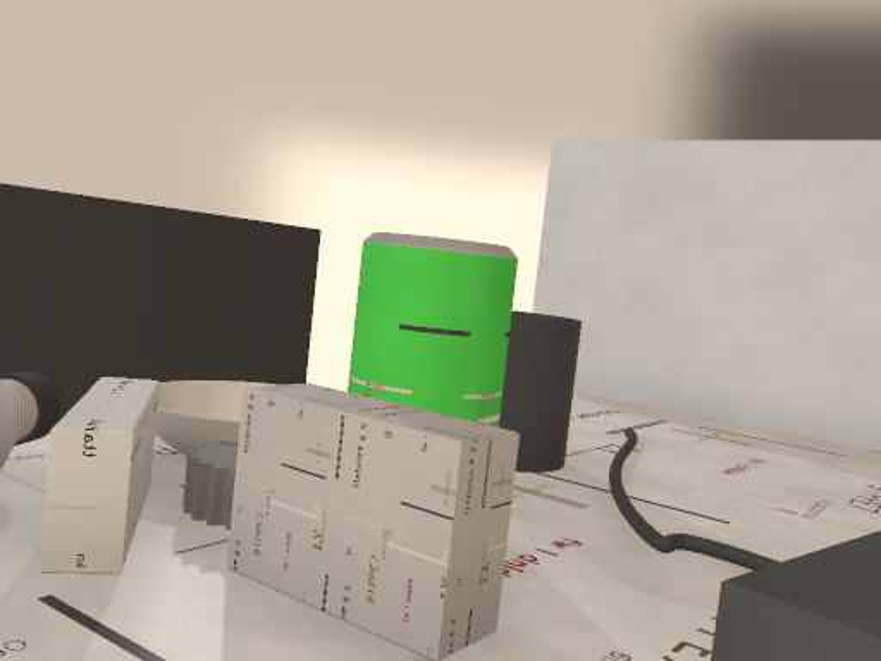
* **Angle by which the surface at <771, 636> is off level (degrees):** 90°
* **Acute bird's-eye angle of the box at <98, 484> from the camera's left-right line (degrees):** 76°
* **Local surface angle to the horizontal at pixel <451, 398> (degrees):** 90°
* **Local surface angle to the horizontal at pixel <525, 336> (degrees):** 90°
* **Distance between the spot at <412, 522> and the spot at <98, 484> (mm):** 105 mm
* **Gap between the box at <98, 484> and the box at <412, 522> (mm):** 33 mm
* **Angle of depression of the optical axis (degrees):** 4°
